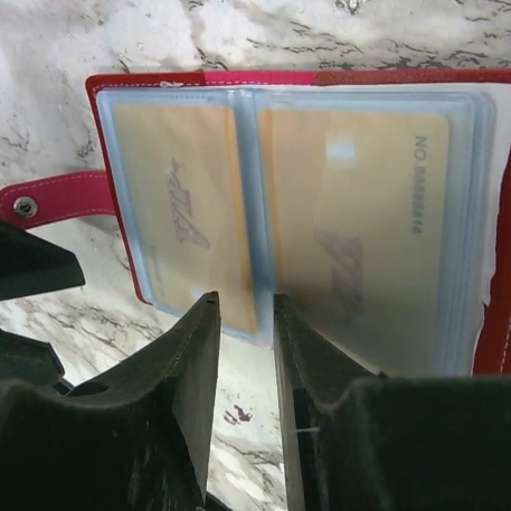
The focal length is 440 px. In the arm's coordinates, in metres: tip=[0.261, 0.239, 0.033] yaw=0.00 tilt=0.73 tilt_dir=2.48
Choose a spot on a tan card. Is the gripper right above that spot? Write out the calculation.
Tan card: pixel (181, 161)
Spot straight below the gripper: (260, 292)
Offset right in the picture ≈ -0.029 m
Offset up in the picture ≈ 0.044 m
Picture right, in the arm's axes = (cos(yaw), sin(yaw)) = (cos(0.00), sin(0.00)) = (1.000, 0.000)
Picture up, in the arm's axes = (-sin(yaw), cos(yaw)) = (0.000, 1.000)
Move = offset right × picture right + offset up × picture up = -0.029 × (1.000, 0.000) + 0.044 × (0.000, 1.000) = (-0.029, 0.044) m
Goal = tip + move = (0.261, 0.239) + (-0.029, 0.044) = (0.232, 0.283) m
Length of the move = √((-0.029)² + 0.044²) = 0.053 m
Lined up (within 0.02 m)? 0.053 ≥ 0.02, so no
